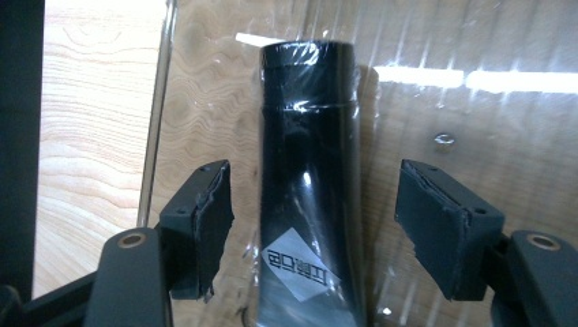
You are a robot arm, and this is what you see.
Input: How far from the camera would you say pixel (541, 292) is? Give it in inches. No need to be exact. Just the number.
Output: 2
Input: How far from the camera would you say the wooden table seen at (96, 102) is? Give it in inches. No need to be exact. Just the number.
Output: 9
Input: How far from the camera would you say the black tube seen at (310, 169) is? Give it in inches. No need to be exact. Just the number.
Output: 4
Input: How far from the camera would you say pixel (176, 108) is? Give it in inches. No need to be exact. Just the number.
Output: 7
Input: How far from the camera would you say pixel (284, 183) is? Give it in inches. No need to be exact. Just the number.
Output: 5
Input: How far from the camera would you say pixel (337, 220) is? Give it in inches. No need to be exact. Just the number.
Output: 4
